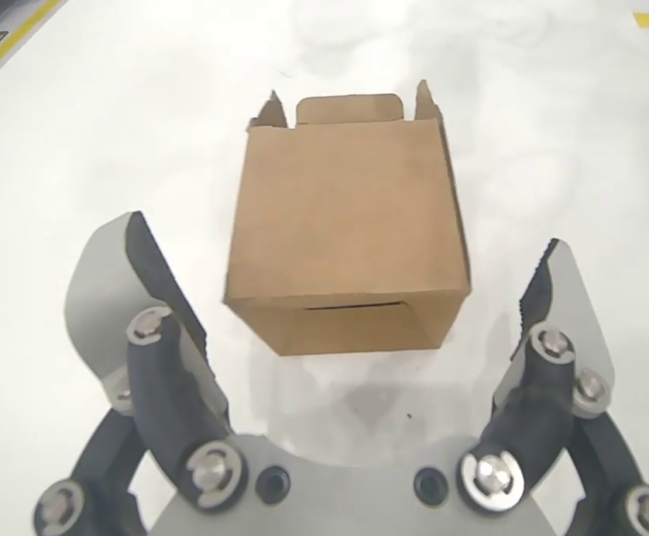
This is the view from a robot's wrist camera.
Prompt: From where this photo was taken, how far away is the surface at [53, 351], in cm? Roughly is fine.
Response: approx. 21 cm

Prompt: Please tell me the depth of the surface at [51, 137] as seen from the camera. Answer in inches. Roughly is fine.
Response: approx. 12 in

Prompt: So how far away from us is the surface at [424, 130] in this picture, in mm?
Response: approx. 144 mm

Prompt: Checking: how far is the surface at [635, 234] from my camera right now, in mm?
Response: approx. 196 mm

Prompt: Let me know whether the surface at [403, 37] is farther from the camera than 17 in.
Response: nope

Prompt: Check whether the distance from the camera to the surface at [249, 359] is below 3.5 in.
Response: nope

